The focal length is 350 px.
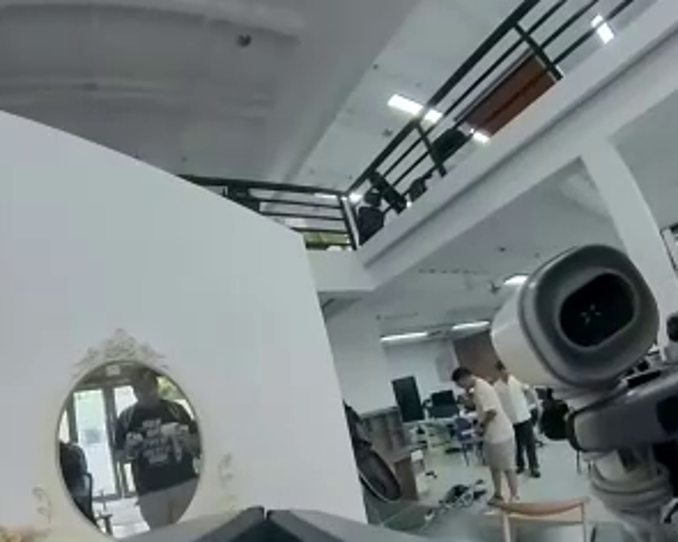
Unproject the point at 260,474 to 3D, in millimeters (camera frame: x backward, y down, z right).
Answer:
(-997, 673, -240)

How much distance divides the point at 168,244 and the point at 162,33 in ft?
14.186

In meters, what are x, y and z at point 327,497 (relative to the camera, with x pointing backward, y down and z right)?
(-1.098, 0.816, -0.011)

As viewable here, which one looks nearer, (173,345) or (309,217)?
(173,345)

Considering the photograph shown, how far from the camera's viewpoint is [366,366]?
16.352 feet

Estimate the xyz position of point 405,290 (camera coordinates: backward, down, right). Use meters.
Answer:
(-4.775, 0.251, 0.900)

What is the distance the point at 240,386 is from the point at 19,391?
0.715 metres

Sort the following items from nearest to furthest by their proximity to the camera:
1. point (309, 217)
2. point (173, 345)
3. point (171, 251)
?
point (173, 345) → point (171, 251) → point (309, 217)

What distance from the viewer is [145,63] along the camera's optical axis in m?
4.091

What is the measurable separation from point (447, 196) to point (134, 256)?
283.3 cm

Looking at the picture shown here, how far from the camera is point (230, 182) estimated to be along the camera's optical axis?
3.713m

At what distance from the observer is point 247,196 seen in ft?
12.496

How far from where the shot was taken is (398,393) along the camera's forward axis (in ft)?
16.966

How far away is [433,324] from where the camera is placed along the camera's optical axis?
6452 millimetres

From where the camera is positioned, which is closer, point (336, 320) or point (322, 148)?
point (336, 320)

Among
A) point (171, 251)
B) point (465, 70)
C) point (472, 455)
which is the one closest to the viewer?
point (171, 251)

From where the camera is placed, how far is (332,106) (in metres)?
5.170

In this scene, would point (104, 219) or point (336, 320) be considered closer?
point (104, 219)

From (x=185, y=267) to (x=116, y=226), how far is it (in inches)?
11.96

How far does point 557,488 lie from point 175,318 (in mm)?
4777

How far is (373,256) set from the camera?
4132 millimetres

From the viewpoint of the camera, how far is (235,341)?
1174 mm

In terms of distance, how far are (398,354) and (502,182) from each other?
396.2 cm
